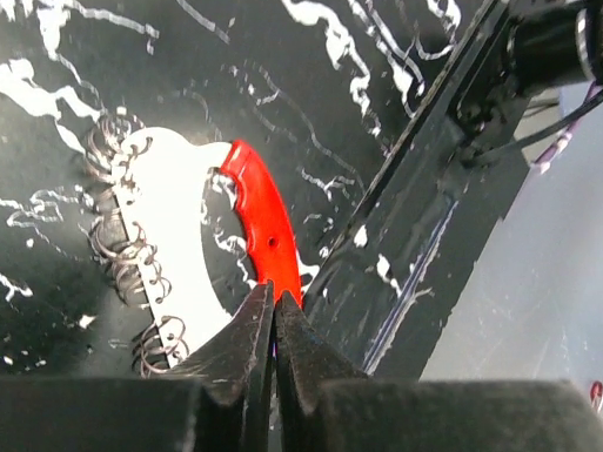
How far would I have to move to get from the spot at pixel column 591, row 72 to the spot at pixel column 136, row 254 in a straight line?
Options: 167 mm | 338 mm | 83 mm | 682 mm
338 mm

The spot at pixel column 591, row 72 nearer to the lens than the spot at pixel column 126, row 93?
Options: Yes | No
No

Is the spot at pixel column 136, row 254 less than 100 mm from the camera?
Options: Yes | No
No

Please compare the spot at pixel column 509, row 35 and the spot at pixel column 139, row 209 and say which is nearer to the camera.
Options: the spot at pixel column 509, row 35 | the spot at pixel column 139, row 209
the spot at pixel column 139, row 209

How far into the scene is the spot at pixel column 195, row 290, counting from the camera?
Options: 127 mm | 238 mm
238 mm

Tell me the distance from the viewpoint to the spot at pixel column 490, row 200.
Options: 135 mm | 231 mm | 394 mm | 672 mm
394 mm

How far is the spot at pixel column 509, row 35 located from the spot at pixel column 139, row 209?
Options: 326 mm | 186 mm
326 mm

